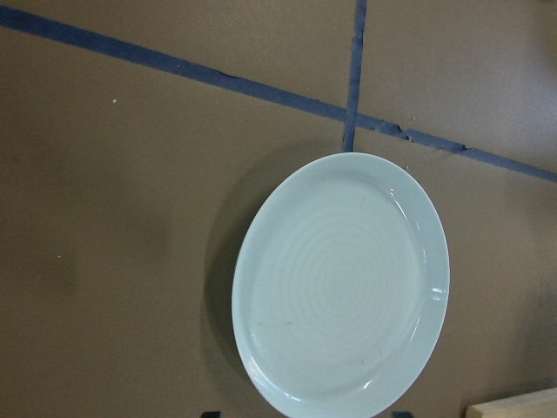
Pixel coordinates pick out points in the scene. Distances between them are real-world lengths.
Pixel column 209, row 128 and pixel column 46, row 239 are 106 mm apart.
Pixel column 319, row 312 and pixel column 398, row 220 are 96 mm apart.
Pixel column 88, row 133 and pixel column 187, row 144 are 53 mm apart.
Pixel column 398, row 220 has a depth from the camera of 315 mm.
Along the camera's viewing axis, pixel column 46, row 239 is 202 mm out.
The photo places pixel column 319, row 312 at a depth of 282 mm.
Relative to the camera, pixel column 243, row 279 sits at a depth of 250 mm.
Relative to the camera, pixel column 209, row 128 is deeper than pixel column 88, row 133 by 32 mm.
